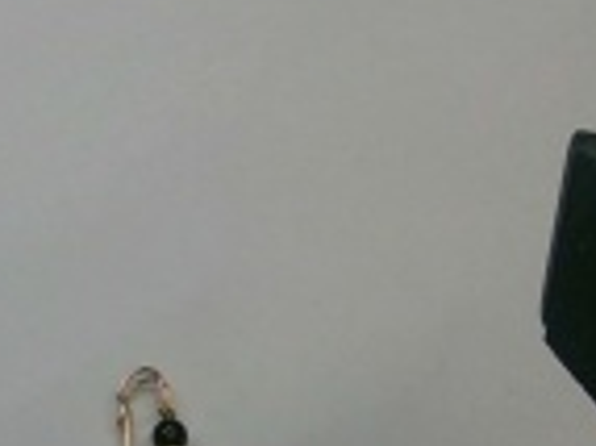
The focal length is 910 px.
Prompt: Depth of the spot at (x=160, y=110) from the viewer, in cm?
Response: 27.4 cm.

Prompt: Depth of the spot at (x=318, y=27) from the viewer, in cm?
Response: 30.5 cm.

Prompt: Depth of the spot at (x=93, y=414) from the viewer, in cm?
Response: 20.2 cm.

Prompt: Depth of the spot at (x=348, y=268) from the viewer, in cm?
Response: 23.4 cm.

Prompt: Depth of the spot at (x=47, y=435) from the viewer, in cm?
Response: 19.8 cm.

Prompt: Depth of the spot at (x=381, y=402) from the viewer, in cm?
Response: 20.8 cm.

